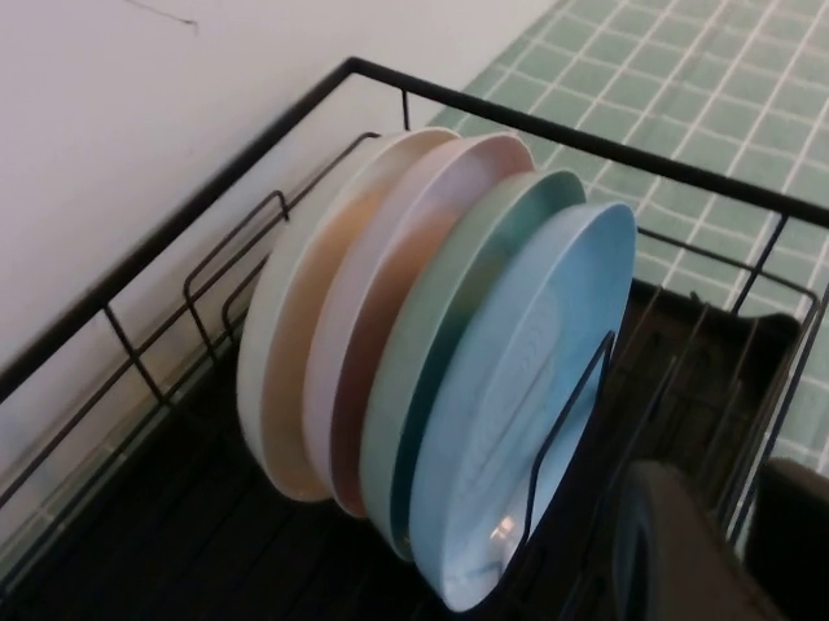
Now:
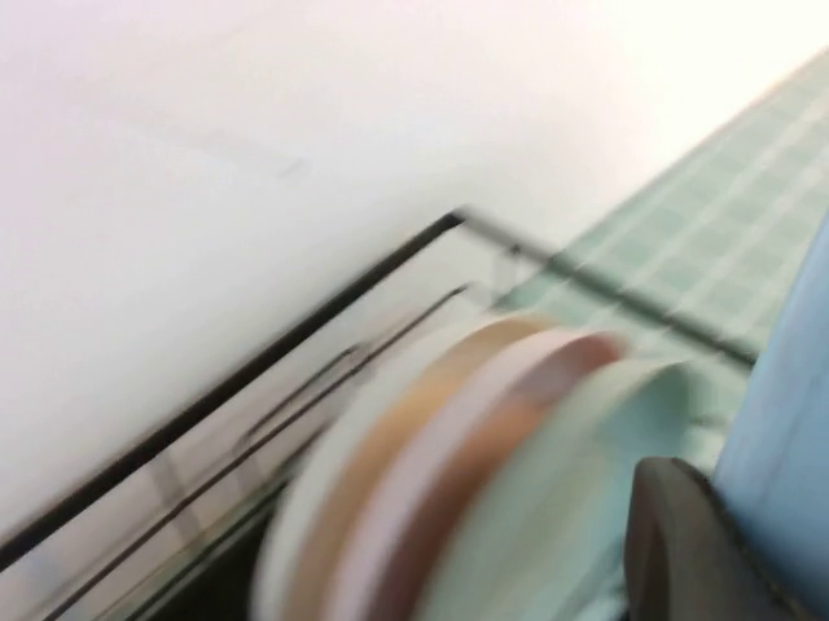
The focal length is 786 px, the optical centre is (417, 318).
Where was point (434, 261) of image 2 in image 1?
[336, 104]
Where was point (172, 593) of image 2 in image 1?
[138, 444]
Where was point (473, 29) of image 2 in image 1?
out of view
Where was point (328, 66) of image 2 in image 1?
out of view
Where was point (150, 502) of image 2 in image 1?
[99, 363]
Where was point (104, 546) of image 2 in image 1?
[63, 410]
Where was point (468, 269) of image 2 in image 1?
[369, 110]
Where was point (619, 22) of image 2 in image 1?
out of view
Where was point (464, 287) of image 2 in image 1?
[368, 129]
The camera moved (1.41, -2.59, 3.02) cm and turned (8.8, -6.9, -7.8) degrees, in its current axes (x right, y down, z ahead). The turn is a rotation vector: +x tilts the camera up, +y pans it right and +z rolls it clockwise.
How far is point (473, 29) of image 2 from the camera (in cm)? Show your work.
Match in image 1: out of view, so can't triangulate
Depth ≈ 45.9 cm
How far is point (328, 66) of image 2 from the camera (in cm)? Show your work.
Match in image 1: out of view, so can't triangulate
Depth ≈ 39.6 cm
